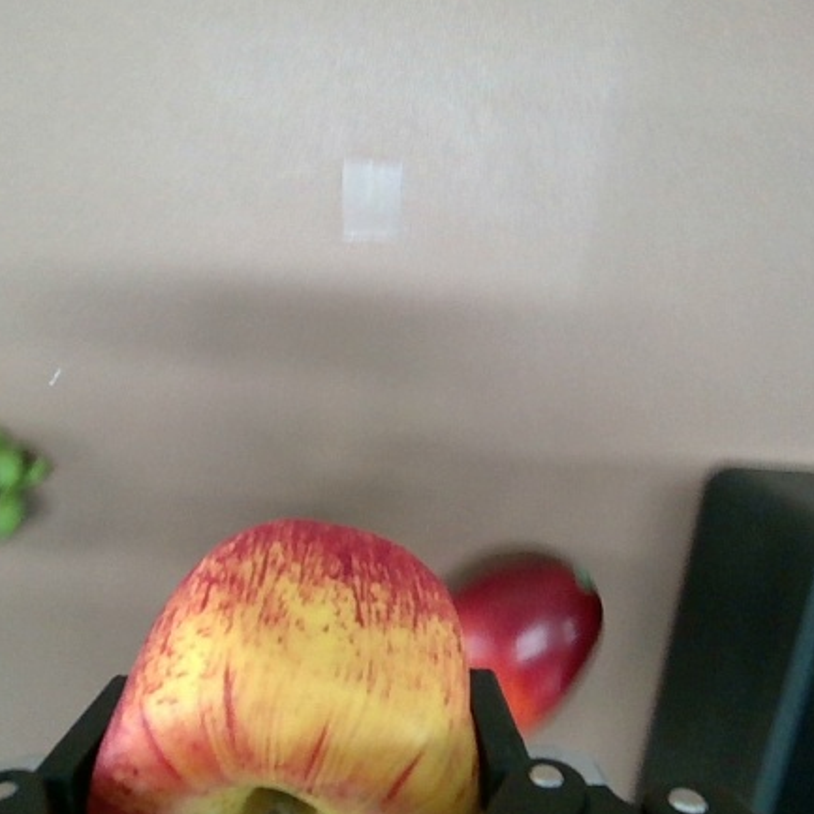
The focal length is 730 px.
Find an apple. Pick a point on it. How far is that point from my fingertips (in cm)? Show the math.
Where the fingertips would meet: at (304, 702), depth ≈ 16.4 cm
Apple: at (292, 728), depth ≈ 10.6 cm
Forward = object depth − fingertip depth = 10.6 − 16.4 = -5.8 cm
Right of the fingertips ≈ 0.2 cm
Down from the fingertips ≈ -1.8 cm
Straight-line distance = √(forward² + right² + down²) = √((-5.8)² + 0.2² + (-1.8)²) = 6.1 cm
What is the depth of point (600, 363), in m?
0.316
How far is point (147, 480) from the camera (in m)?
0.330
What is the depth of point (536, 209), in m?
0.298
